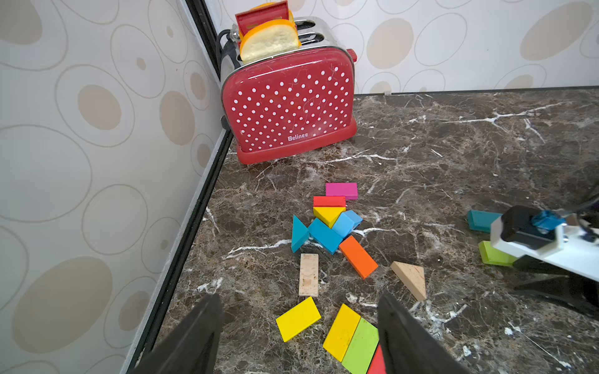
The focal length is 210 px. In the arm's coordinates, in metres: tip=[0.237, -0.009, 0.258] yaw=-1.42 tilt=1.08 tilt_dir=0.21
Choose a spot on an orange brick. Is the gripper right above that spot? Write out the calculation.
Orange brick: at (360, 260)
Where the gripper would land: (317, 330)
Gap right in the picture ~ 0.074 m
Gap up in the picture ~ 0.087 m
Picture right, in the arm's axes = (cos(yaw), sin(yaw)) = (cos(-1.42), sin(-1.42)) = (0.150, -0.989)
Picture up, in the arm's axes = (-sin(yaw), cos(yaw)) = (0.989, 0.150)
Move = gap right * picture right + gap up * picture up = 0.074 * (0.150, -0.989) + 0.087 * (0.989, 0.150) = (0.097, -0.060) m
Goal = tip + move = (0.237, -0.009) + (0.097, -0.060) = (0.334, -0.069) m
Distance to move = sqrt(0.097**2 + (-0.060)**2) = 0.114 m
Lined up (within 0.02 m)? 0.114 >= 0.02, so no
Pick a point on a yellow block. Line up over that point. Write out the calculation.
Yellow block: at (302, 314)
Where the gripper would land: (317, 330)
Gap right in the picture ~ -0.019 m
Gap up in the picture ~ 0.018 m
Picture right, in the arm's axes = (cos(yaw), sin(yaw)) = (cos(-1.42), sin(-1.42)) = (0.150, -0.989)
Picture up, in the arm's axes = (-sin(yaw), cos(yaw)) = (0.989, 0.150)
Move = gap right * picture right + gap up * picture up = -0.019 * (0.150, -0.989) + 0.018 * (0.989, 0.150) = (0.015, 0.021) m
Goal = tip + move = (0.237, -0.009) + (0.015, 0.021) = (0.252, 0.012) m
Distance to move = sqrt(0.015**2 + 0.021**2) = 0.026 m
Lined up before the move (within 0.02 m)? 0.026 >= 0.02, so no
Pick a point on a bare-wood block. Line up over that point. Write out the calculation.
Bare-wood block: at (410, 273)
Where the gripper would land: (317, 330)
Gap right in the picture ~ 0.138 m
Gap up in the picture ~ 0.062 m
Picture right, in the arm's axes = (cos(yaw), sin(yaw)) = (cos(-1.42), sin(-1.42)) = (0.150, -0.989)
Picture up, in the arm's axes = (-sin(yaw), cos(yaw)) = (0.989, 0.150)
Move = gap right * picture right + gap up * picture up = 0.138 * (0.150, -0.989) + 0.062 * (0.989, 0.150) = (0.082, -0.127) m
Goal = tip + move = (0.237, -0.009) + (0.082, -0.127) = (0.319, -0.136) m
Distance to move = sqrt(0.082**2 + (-0.127)**2) = 0.151 m
Lined up before the move (within 0.02 m)? 0.151 >= 0.02, so no
